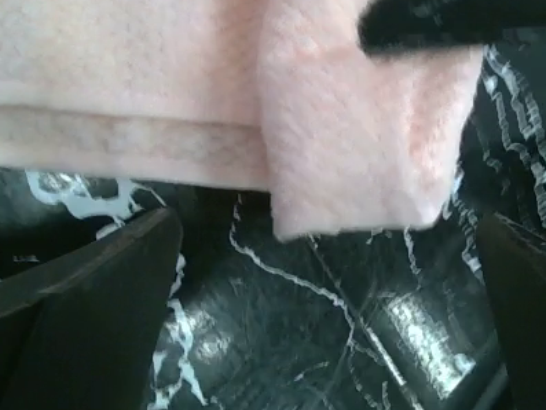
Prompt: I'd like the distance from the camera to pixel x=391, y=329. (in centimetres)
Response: 22.8 centimetres

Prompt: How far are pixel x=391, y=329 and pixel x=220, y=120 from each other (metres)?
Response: 0.122 metres

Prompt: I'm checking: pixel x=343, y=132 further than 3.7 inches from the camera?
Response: yep

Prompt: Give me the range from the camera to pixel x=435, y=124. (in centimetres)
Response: 16.5 centimetres

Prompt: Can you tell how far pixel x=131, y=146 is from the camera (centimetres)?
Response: 16.1 centimetres

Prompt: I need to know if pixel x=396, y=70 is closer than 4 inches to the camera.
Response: nope

